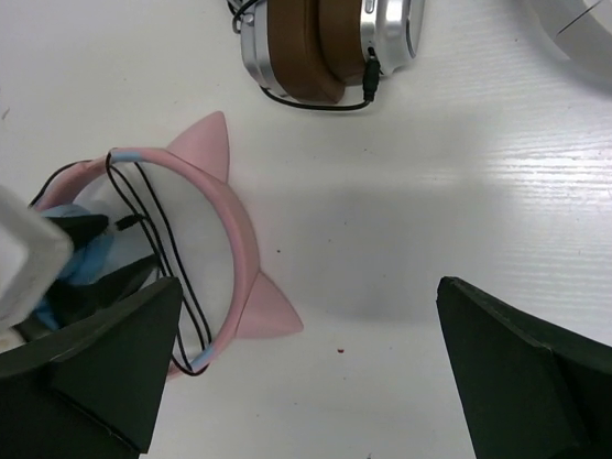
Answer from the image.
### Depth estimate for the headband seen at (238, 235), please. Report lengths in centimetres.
30.7 cm

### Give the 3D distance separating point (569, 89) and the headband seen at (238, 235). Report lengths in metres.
0.225 m

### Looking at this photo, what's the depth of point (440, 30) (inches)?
10.2 in

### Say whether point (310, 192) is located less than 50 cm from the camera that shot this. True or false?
True

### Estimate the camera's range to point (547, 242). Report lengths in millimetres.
255 mm

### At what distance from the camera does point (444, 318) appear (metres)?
0.143 m

